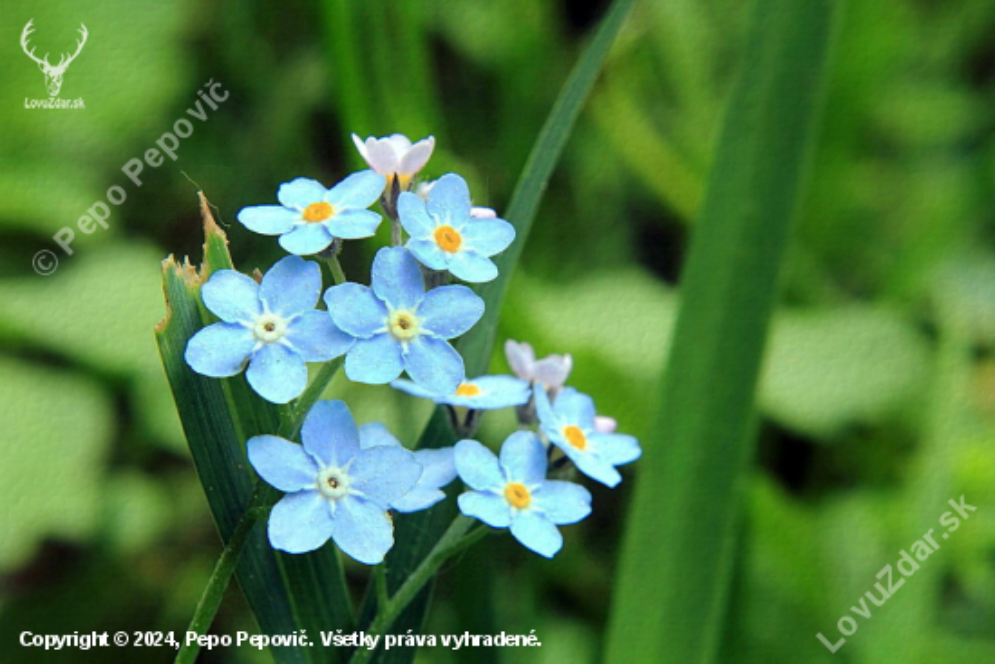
Let me know whether the flower bunch exceeds 40 millimeters in width. -> No
what is distance of the flower bunch to the camera
Roughly is fine. -> Approximately 67 millimeters
